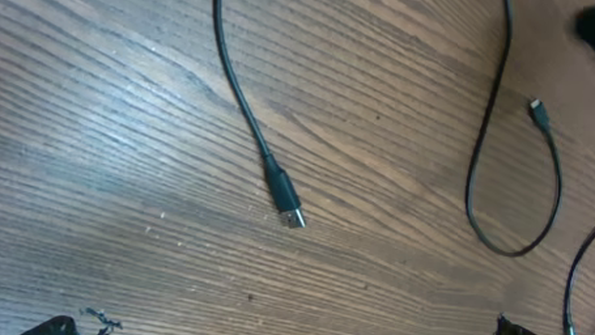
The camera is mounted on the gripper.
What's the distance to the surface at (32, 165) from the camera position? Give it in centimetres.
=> 19.7 centimetres
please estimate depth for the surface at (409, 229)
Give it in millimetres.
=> 339 millimetres
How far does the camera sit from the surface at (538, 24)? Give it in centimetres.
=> 40.9 centimetres
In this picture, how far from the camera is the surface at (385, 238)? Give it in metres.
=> 0.326 metres
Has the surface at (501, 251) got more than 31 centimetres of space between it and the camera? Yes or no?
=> yes
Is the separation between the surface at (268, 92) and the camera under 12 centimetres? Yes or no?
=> no
